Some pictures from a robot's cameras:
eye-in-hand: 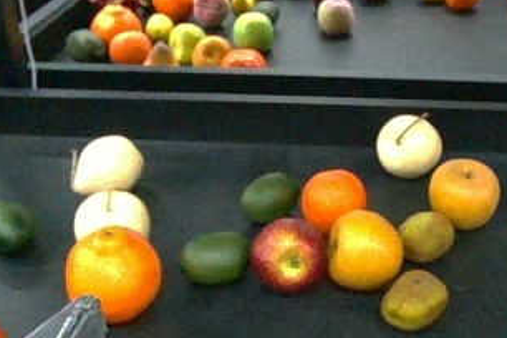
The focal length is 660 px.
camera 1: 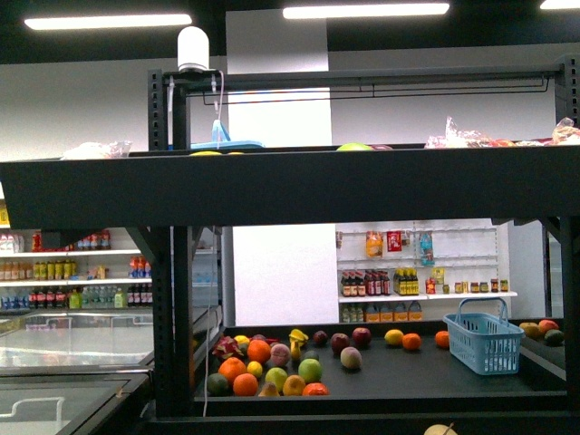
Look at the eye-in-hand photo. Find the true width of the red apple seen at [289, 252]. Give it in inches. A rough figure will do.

3

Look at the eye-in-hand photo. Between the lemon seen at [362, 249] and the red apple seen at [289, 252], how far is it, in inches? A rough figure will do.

3

